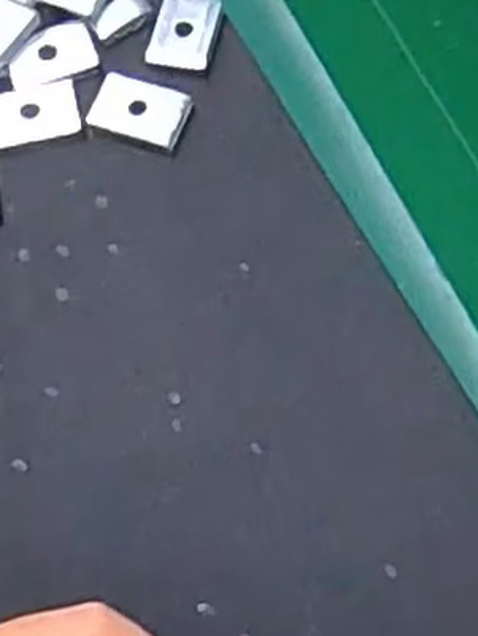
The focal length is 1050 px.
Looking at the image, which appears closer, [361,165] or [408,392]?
[408,392]

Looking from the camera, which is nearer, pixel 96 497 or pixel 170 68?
pixel 96 497

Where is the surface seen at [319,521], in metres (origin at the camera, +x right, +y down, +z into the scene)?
(0.022, 0.054, 0.282)

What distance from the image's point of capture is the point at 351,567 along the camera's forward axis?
27.6cm

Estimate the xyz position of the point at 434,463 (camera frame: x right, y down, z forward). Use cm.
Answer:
(5.3, 4.0, 28.6)

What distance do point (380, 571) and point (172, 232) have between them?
4.57 inches

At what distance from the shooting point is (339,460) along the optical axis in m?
0.287

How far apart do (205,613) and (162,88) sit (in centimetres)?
15.8

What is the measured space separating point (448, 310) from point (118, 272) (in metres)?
0.098

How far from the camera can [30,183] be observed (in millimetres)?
326

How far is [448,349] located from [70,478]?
0.365ft

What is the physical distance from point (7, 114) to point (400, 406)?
15.2cm

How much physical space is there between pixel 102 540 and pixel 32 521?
19 mm

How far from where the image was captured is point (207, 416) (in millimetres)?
296

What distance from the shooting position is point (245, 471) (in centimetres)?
28.9

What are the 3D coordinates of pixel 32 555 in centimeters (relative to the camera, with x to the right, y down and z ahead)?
(-5.4, 6.2, 28.5)

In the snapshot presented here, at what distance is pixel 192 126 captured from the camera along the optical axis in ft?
1.094

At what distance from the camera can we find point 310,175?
1.056ft

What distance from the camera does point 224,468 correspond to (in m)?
0.290

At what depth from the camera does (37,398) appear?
0.301 m
